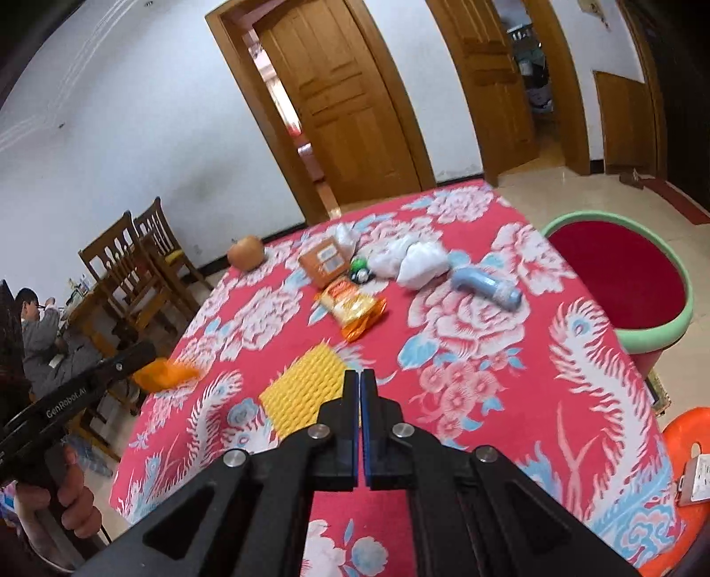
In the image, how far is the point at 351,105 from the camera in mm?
1599

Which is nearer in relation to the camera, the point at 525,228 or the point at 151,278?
the point at 525,228

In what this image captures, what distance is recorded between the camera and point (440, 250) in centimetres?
25.9

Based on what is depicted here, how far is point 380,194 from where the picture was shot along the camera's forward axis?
2097 millimetres

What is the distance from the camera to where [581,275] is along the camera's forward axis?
327 mm

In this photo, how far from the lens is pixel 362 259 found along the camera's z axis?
0.320 m

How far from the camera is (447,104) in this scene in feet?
4.218

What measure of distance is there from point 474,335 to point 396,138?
1.938 metres

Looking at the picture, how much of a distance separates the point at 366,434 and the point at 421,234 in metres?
0.321

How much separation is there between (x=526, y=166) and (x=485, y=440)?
2486 millimetres

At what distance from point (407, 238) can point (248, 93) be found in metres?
1.876

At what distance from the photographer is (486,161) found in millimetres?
1515

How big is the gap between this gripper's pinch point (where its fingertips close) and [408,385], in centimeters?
8.0

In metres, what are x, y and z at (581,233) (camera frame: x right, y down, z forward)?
(0.340, -0.114, 0.293)

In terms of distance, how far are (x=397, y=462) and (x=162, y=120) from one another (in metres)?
2.517

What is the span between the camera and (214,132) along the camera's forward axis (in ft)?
4.869

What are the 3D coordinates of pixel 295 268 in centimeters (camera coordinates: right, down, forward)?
(-9.4, -6.3, 41.7)

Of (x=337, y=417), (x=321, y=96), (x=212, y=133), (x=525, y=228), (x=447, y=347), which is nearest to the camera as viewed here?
(x=337, y=417)

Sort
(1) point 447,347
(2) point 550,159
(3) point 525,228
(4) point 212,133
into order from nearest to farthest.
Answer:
(1) point 447,347, (3) point 525,228, (4) point 212,133, (2) point 550,159

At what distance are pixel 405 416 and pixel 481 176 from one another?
1.921 m

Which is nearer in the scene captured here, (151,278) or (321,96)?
(151,278)

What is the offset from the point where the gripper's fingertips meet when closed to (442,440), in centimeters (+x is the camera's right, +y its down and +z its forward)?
(5.4, 4.8, 2.5)

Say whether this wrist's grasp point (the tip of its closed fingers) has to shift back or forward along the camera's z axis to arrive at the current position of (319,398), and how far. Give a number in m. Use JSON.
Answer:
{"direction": "forward", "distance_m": 0.057}

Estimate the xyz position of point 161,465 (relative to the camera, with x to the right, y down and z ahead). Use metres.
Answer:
(-0.214, 0.172, 0.205)

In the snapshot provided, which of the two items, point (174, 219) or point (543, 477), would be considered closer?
point (543, 477)

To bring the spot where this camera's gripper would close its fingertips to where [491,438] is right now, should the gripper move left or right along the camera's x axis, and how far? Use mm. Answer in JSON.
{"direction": "right", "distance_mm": 84}

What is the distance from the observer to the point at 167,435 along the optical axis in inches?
9.40
